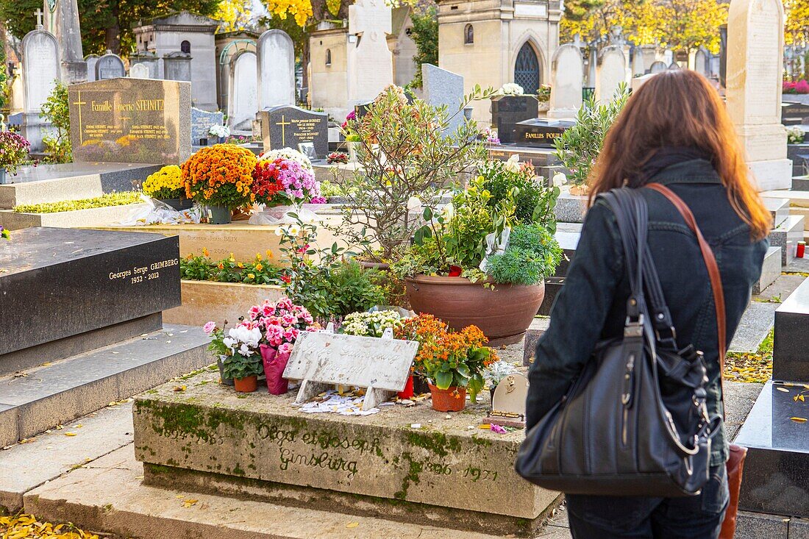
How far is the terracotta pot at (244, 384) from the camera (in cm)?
421.9
